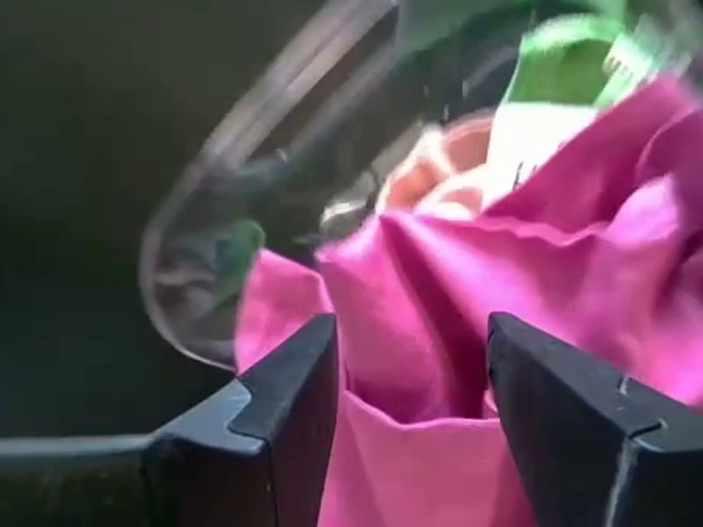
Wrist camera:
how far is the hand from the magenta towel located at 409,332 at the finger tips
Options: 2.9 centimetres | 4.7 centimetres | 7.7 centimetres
2.9 centimetres
